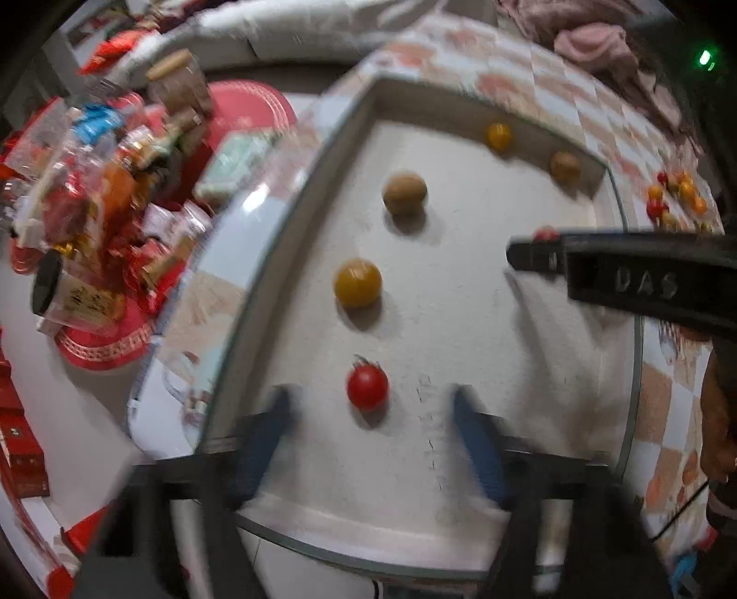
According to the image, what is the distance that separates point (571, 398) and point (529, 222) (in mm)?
117

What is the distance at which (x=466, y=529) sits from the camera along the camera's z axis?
11.2 cm

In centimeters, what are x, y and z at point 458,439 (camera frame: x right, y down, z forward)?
(4.3, 6.1, 12.5)

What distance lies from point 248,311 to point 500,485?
0.112 meters

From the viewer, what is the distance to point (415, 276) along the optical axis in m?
0.148

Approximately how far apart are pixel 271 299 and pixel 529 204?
7.09 inches

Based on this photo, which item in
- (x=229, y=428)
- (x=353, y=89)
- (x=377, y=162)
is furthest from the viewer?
(x=353, y=89)

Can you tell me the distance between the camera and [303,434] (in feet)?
0.411

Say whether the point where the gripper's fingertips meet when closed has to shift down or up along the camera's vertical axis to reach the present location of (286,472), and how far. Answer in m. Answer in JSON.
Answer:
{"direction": "down", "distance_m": 0.043}

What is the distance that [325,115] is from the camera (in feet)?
0.627

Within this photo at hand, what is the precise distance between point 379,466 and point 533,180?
0.221 meters

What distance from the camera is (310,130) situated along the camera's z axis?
185mm

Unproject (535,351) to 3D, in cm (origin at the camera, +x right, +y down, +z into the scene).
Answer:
(9.1, 2.1, 13.9)

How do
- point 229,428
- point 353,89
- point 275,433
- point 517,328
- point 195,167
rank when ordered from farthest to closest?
point 195,167
point 353,89
point 517,328
point 229,428
point 275,433

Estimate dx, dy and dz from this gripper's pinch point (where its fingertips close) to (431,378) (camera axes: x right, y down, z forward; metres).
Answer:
(0.029, -0.004, 0.003)

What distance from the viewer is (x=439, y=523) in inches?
4.45

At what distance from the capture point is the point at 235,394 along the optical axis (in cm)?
11.9

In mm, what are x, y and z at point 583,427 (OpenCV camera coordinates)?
(129, 69, 127)

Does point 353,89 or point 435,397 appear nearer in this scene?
point 435,397

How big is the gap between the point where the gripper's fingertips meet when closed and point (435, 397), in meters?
0.031

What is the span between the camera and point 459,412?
4.30 inches

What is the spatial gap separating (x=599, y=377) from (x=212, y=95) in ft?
2.953

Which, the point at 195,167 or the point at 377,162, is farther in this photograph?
the point at 195,167

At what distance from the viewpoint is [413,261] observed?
0.150 meters

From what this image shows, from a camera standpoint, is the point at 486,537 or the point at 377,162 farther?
the point at 377,162

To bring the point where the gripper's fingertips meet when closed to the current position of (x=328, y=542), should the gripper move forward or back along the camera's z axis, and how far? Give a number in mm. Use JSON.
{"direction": "back", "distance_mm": 37}

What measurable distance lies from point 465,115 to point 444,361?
189 mm
